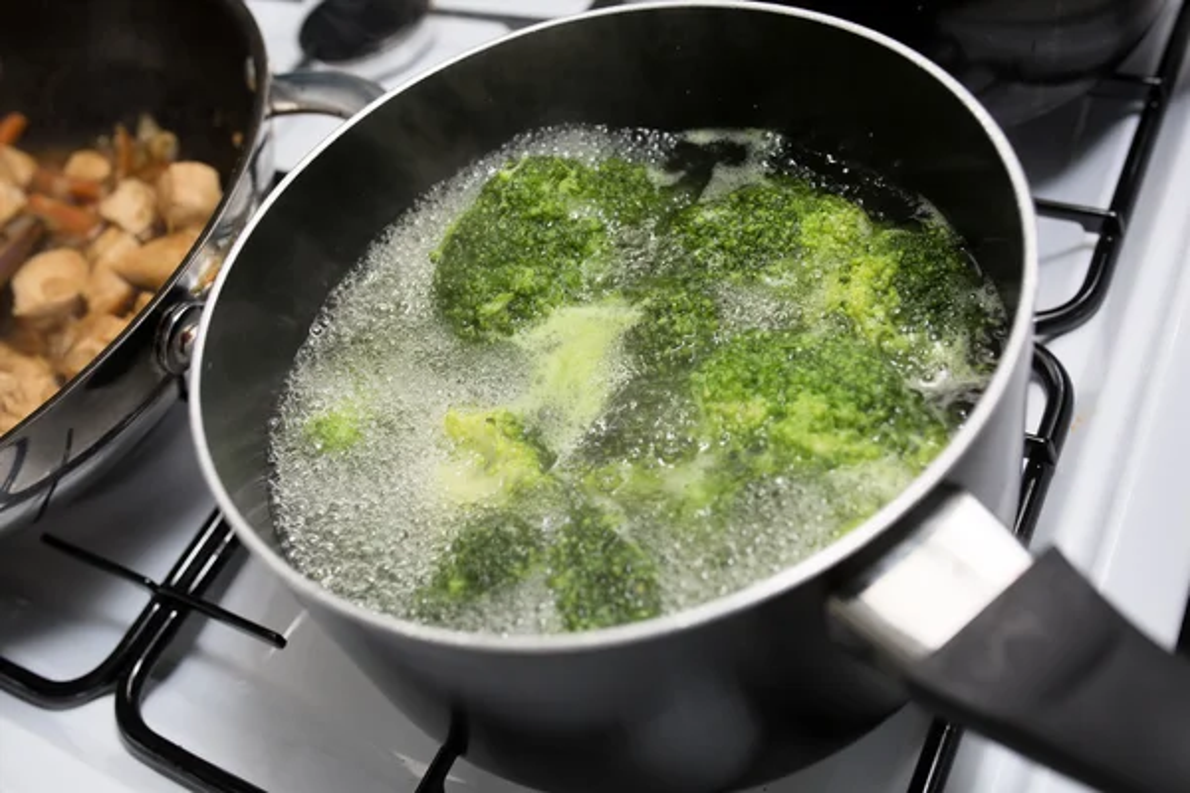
[INFO] viewer distance to the green broccoli floret seen at (810, 403): 40.2 cm
